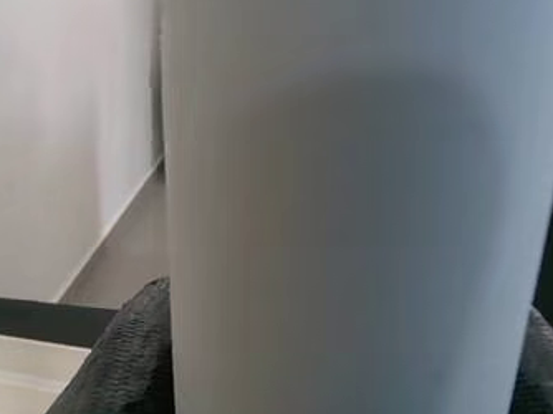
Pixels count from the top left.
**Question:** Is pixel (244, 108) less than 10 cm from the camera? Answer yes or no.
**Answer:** yes

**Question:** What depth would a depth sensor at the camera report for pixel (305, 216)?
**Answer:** 5.6 cm

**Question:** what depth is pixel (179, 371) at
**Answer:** 6.0 cm

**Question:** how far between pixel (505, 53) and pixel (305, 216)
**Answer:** 2.0 cm

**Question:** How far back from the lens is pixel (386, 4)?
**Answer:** 5.0 cm

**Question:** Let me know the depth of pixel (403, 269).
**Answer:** 5.6 cm

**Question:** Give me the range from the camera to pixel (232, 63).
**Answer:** 5.4 cm

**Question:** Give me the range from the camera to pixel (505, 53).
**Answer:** 5.2 cm

